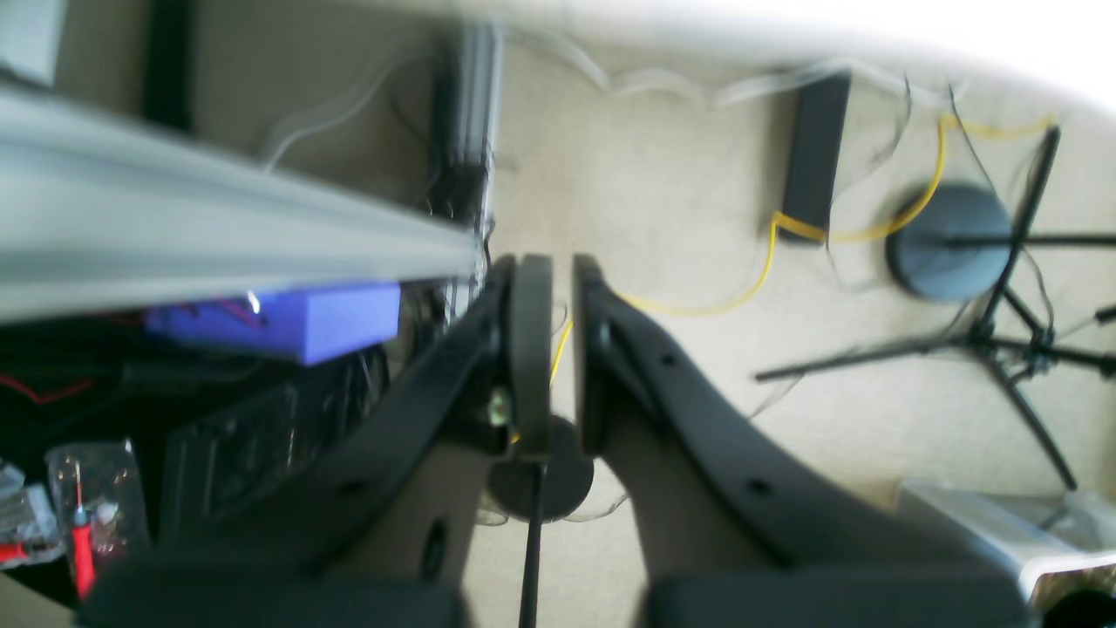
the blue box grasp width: 3.4 centimeters
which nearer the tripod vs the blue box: the blue box
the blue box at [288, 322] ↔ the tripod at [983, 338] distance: 118.8 centimeters
